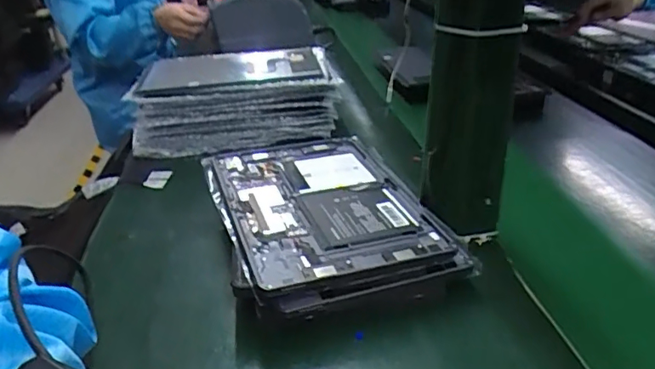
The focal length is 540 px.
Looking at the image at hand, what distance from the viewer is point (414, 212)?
0.501m

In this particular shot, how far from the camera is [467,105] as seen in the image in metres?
0.689

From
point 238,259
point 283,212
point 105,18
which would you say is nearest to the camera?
point 238,259

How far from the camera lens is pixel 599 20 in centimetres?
97.9

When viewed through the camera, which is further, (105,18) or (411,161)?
(105,18)

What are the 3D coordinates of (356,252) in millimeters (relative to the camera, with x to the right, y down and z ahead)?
(24, 56, 448)

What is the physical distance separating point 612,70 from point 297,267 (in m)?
0.734

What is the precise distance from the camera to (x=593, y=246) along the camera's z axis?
47.8 cm

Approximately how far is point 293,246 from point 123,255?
0.189m

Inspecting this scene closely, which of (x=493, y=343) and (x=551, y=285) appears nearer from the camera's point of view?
(x=493, y=343)

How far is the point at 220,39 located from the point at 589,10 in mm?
727

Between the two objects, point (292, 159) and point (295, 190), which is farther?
point (292, 159)

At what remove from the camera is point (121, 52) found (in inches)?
51.31

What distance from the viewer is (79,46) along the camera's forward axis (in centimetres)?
134.6

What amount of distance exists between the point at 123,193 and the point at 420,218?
15.05 inches

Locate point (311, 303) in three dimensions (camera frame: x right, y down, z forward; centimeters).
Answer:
(-1.2, 9.1, 41.5)

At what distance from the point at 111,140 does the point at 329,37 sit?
687mm

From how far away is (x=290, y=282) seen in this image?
0.407m

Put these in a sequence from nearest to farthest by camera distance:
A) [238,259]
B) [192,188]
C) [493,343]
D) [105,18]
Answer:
[493,343] → [238,259] → [192,188] → [105,18]

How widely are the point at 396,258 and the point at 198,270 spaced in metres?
0.197

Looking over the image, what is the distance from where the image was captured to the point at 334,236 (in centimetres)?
47.4

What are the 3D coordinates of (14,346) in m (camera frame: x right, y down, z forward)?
(-0.169, 0.088, 0.294)

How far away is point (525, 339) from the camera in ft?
1.325
